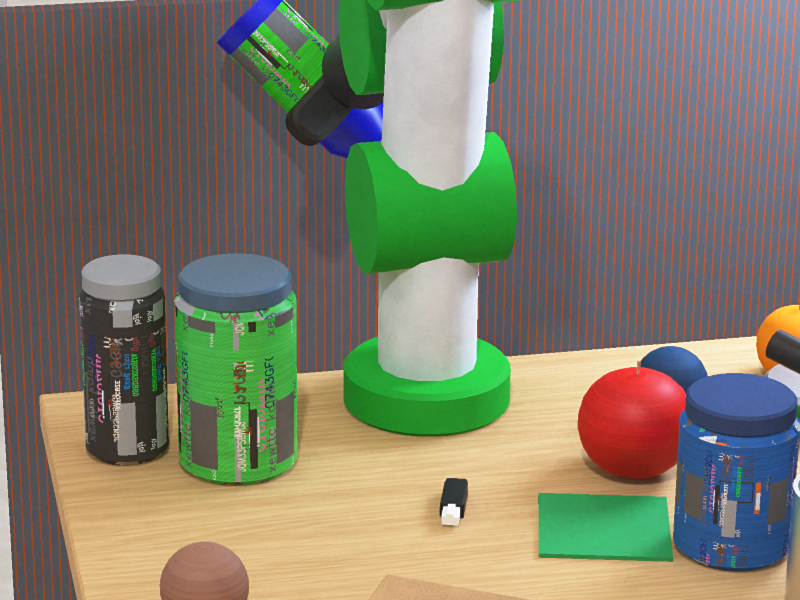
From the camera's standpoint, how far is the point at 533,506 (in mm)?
1774

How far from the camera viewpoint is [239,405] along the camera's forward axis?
1769 mm

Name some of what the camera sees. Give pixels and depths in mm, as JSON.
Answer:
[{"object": "jar", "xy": [736, 471], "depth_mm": 1655}, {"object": "plug", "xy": [453, 500], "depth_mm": 1756}]

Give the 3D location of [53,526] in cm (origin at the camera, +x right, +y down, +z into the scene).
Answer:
(-32.3, 21.1, 235.5)

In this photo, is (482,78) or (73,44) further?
(73,44)

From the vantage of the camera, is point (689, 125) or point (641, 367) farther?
point (689, 125)

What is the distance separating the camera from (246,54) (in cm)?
213.0

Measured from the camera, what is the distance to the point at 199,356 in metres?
1.76

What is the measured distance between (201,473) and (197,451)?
0.02m

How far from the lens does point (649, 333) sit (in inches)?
95.08

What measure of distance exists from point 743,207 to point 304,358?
0.44 meters

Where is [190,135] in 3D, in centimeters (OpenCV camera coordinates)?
(-18.6, -14.6, 223.9)

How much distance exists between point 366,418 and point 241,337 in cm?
17.4

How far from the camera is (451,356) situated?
1.88 metres

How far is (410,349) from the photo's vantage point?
1878mm

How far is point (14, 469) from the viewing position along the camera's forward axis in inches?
91.52

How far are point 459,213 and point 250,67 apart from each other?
1.242ft

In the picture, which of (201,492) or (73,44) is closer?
(201,492)
